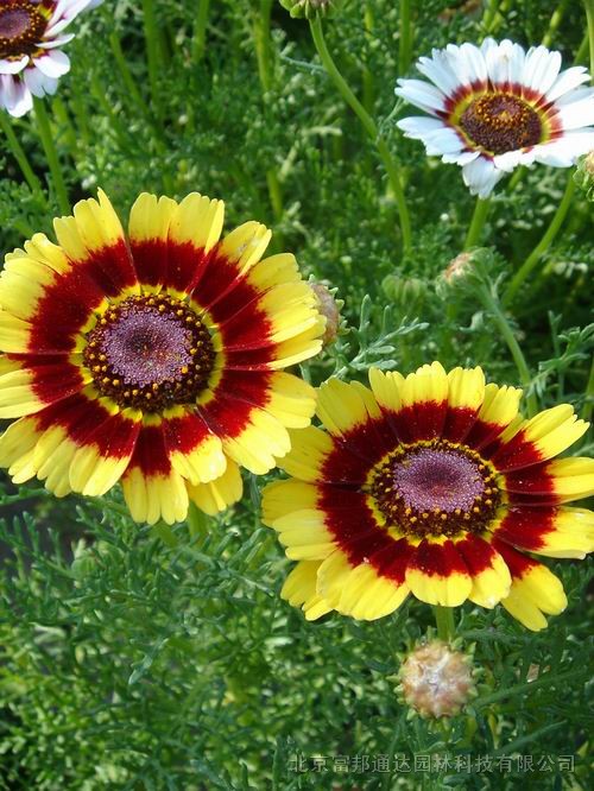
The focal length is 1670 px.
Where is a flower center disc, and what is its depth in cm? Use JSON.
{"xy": [150, 353], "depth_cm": 32.1}
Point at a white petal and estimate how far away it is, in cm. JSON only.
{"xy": [431, 134], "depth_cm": 38.4}
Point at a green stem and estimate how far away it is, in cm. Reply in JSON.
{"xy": [367, 127], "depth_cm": 40.3}
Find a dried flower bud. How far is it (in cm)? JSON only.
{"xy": [436, 679], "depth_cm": 30.3}
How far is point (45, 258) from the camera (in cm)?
32.6
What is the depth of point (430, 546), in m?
0.313
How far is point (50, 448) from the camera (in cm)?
30.8
